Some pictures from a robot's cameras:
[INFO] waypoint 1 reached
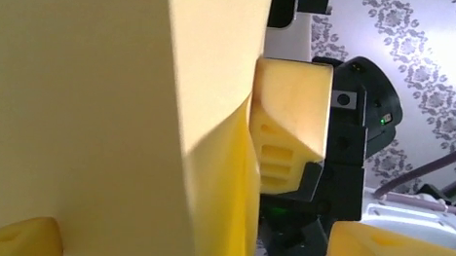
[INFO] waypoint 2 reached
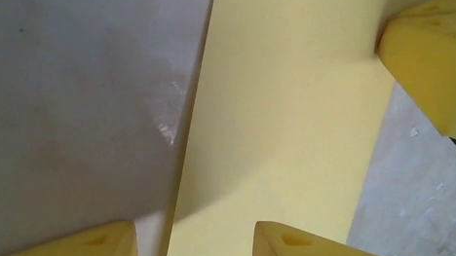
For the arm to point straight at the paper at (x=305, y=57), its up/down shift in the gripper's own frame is 3cm up.
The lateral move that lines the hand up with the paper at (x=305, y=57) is 3cm to the right.
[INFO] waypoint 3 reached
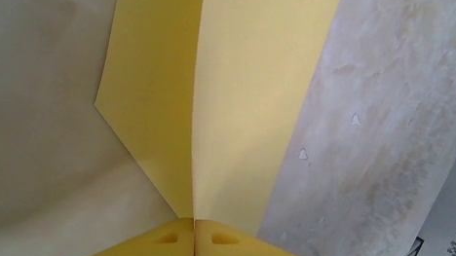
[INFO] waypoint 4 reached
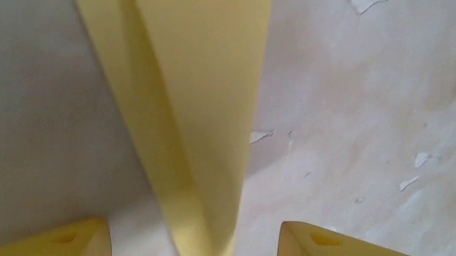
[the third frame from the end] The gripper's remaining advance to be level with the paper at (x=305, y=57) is 4cm.
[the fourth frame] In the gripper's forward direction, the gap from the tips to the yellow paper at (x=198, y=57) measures 2cm.
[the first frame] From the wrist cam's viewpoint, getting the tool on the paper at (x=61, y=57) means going up.
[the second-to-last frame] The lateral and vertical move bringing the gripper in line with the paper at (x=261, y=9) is 2cm to the right and 5cm up.
